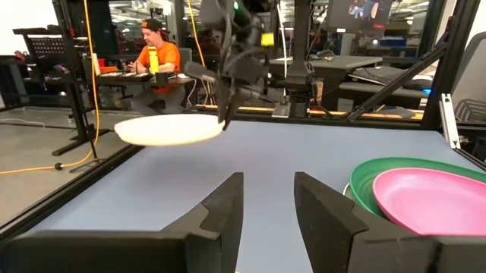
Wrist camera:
- Say right or left: where are the gripper jaws relative to the pink plate @ <430, 200> in the photo?
= left
- Give the sideways direction in the photo in which the translucent green plate @ <373, 167> must be moved to align with the gripper.
= left
